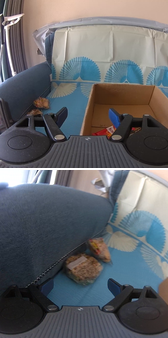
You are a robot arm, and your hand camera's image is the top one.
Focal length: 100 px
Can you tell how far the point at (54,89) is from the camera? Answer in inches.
24.4 in or so.
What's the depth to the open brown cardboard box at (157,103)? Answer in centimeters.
Looks like 30.6 cm.
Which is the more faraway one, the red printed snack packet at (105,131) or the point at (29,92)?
The point at (29,92) is further.
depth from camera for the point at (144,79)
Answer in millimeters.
576 mm, roughly.
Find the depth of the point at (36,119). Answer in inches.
Its depth is about 3.3 in.
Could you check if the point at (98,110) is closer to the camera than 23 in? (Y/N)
Y
